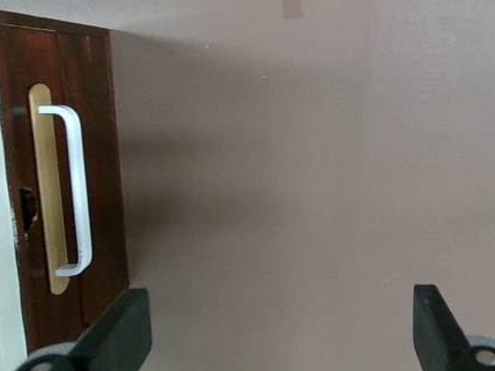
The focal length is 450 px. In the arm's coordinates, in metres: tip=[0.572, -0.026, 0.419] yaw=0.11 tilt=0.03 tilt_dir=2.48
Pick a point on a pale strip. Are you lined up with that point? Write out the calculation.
Pale strip: at (44, 190)
Where the gripper would land: (306, 121)
Offset right in the image ≈ -0.246 m
Offset up in the image ≈ -0.041 m
Image right, in the arm's axes = (cos(yaw), sin(yaw)) = (cos(0.11), sin(0.11)) = (0.994, 0.110)
Image up, in the arm's axes = (-sin(yaw), cos(yaw)) = (-0.110, 0.994)
Move = offset right · image right + offset up · image up = -0.246 · (0.994, 0.110) + (-0.041) · (-0.110, 0.994) = (-0.240, -0.068) m
Target = tip + move = (0.572, -0.026) + (-0.240, -0.068) = (0.332, -0.094) m
Length of the move = √((-0.240)² + (-0.068)²) = 0.249 m
Lined up (within 0.02 m)? 0.249 ≥ 0.02, so no
